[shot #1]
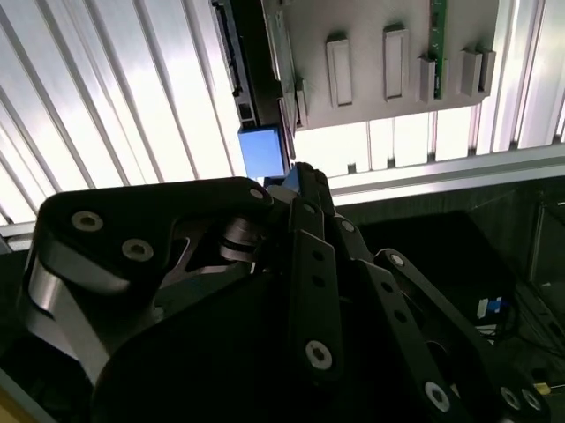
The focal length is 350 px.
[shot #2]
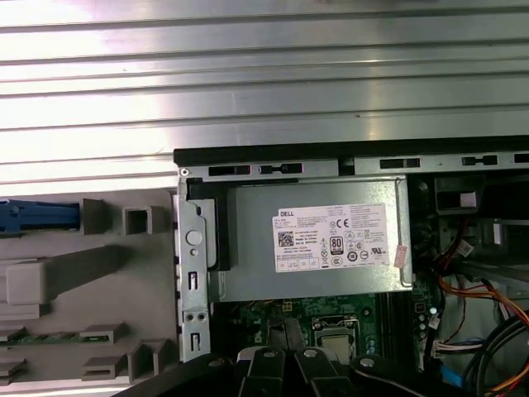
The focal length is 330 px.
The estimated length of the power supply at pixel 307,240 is 12.0 cm.
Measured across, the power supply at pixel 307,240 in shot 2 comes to 7.9 cm.
